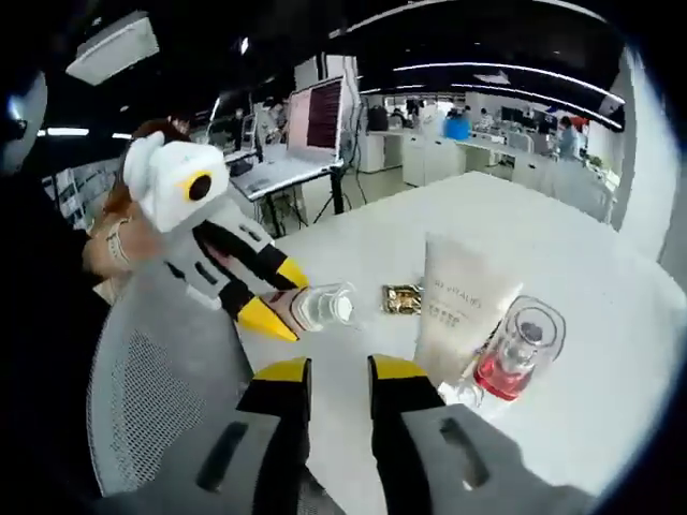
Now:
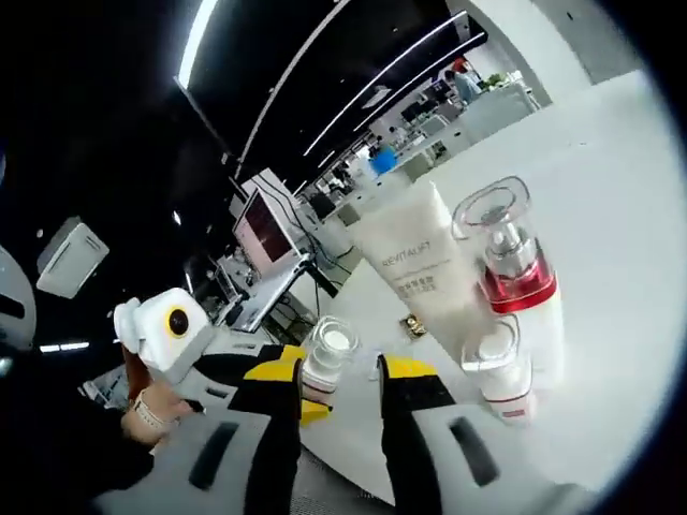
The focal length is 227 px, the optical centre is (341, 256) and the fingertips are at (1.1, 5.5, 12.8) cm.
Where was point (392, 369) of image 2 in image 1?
[381, 370]
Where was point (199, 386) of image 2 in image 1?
[189, 258]
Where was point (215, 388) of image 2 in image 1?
[205, 267]
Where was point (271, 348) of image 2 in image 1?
[272, 250]
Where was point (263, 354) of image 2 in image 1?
[263, 253]
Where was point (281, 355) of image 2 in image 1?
[280, 267]
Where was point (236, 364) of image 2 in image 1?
[235, 247]
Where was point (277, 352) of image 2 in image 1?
[277, 259]
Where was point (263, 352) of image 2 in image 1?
[264, 251]
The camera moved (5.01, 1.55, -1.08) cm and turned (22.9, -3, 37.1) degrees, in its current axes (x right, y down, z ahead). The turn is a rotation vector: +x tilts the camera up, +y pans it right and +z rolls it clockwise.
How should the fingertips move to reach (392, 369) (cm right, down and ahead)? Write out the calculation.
Match in image 1: (381, 370)
Lens distortion: too large to triangulate
Estimated depth ≈ 9.1 cm
Right of the camera ≈ 2.3 cm
Down from the camera ≈ 5.1 cm
Offset = (right, down, depth) - fingertips = (2.3, 5.1, 9.1) - (1.1, 5.5, 12.8) = (1.2, -0.4, -3.7) cm
Between the fingers? maybe
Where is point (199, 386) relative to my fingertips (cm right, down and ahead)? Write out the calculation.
Match in image 1: (189, 258)
Lens distortion: too large to triangulate
Estimated depth ≈ 13.4 cm
Right of the camera ≈ -11.6 cm
Down from the camera ≈ 10.6 cm
Offset = (right, down, depth) - fingertips = (-11.6, 10.6, 13.4) - (1.1, 5.5, 12.8) = (-12.7, 5.1, 0.6) cm
Between the fingers? no
